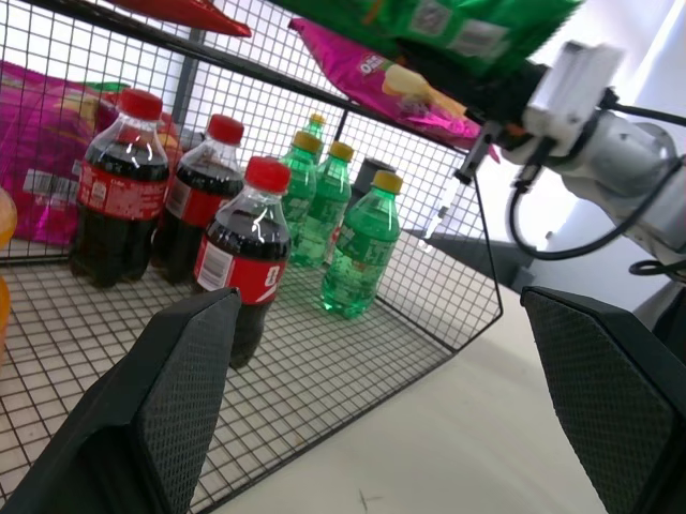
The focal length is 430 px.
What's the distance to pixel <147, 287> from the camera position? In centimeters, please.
roughly 36.7 cm
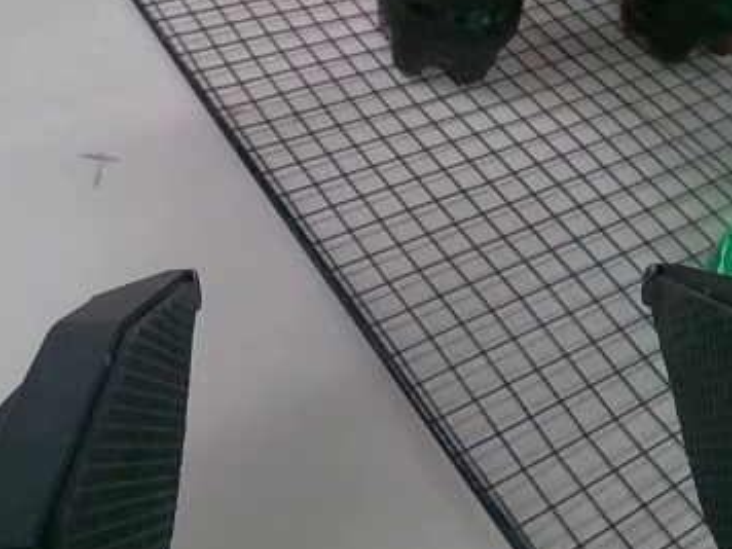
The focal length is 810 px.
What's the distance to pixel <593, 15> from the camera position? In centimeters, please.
roughly 40.0 cm
